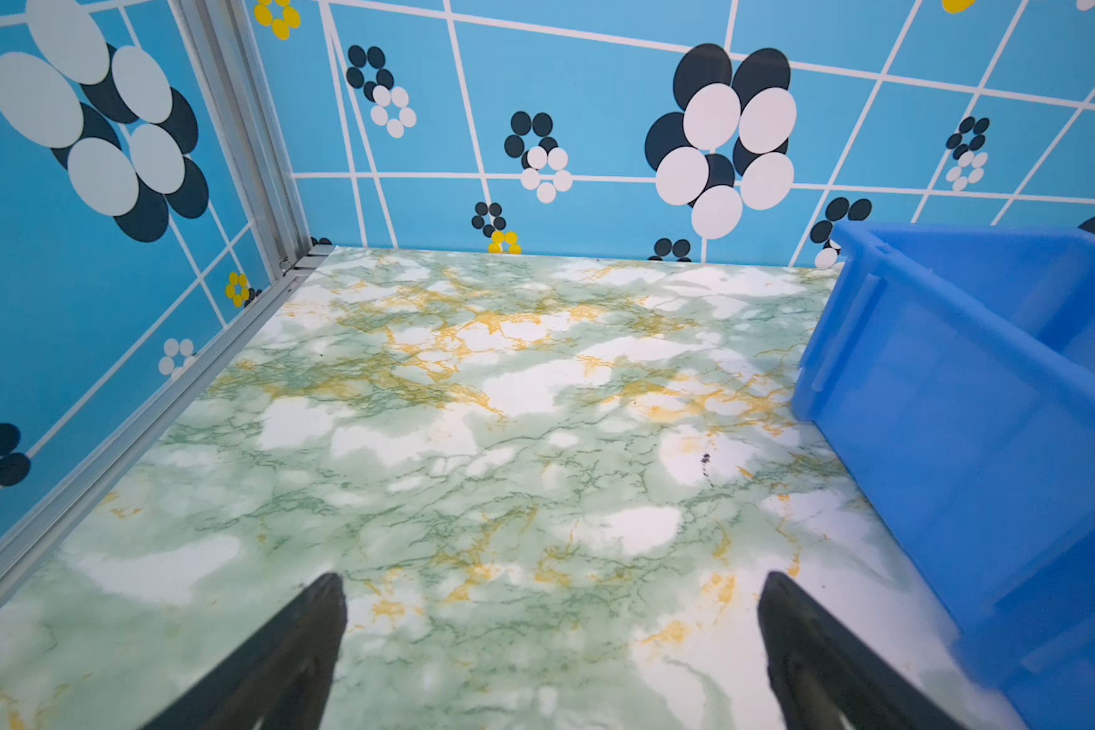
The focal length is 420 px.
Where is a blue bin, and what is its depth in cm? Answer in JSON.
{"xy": [962, 387], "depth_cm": 17.4}
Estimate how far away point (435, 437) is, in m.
0.253
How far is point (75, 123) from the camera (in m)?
0.260
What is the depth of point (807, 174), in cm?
45.0
